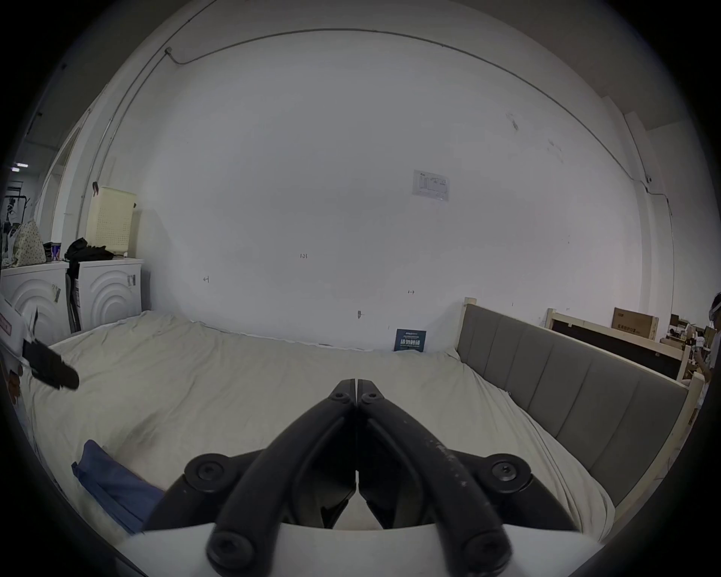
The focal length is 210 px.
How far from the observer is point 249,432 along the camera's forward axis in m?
0.399

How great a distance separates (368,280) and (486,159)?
1153 mm

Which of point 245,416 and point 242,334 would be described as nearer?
point 245,416

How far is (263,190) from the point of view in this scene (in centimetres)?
107.7

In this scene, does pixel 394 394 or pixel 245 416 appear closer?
pixel 245 416

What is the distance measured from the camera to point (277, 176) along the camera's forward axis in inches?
42.20

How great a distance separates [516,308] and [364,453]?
155.1 cm

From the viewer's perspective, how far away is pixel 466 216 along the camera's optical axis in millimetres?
1141

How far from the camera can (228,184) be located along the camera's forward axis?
1.057 metres

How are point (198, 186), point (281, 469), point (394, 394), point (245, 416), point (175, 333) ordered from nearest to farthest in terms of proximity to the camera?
point (281, 469)
point (245, 416)
point (394, 394)
point (175, 333)
point (198, 186)

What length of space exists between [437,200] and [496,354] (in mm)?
884

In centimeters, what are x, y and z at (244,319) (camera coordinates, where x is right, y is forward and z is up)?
(-69.4, 114.2, -18.3)

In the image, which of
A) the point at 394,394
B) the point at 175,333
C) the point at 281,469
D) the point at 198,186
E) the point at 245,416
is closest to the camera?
the point at 281,469

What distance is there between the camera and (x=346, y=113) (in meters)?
1.043

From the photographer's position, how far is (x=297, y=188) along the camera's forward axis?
108.7 cm

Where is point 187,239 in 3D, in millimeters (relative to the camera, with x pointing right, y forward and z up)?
(-1142, 1082, 325)

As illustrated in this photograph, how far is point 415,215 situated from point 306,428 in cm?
120.9

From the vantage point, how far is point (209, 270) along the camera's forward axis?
1.108 m

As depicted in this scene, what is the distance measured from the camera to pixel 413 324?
118.6cm

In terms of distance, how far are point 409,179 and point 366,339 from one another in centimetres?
95.2

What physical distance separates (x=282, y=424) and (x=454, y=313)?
42.43 inches

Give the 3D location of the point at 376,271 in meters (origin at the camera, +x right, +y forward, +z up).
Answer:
(0.087, 1.152, 0.096)

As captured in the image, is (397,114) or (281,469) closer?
(281,469)
